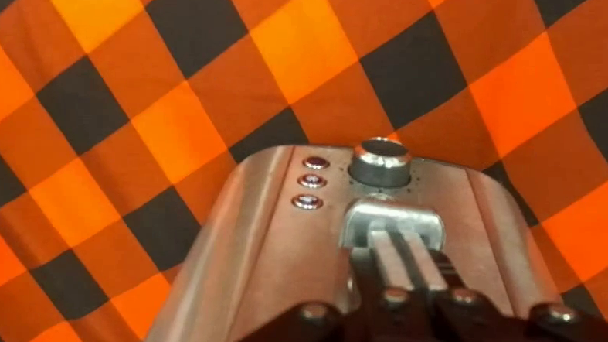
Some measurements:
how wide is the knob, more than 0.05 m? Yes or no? No.
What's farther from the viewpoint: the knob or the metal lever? The knob.
